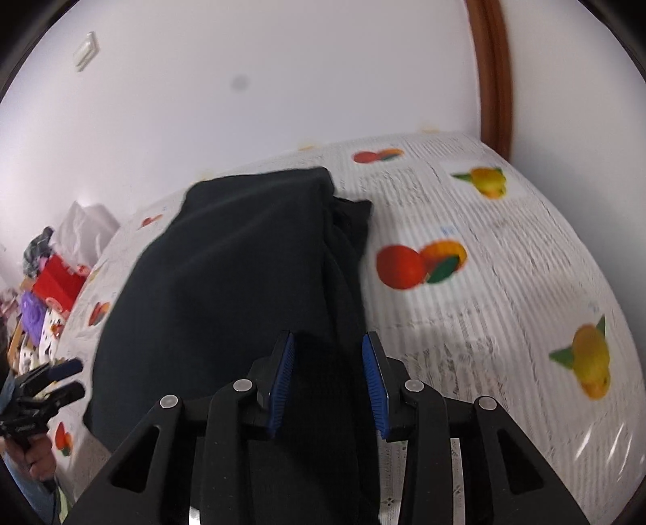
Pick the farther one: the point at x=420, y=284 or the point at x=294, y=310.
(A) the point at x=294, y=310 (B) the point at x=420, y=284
B
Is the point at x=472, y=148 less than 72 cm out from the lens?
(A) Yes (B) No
A
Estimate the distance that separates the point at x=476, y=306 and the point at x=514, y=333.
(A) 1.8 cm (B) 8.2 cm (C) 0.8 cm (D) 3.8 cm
D
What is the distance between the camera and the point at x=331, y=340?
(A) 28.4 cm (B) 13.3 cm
B
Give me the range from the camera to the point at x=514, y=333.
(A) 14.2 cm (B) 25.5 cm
A
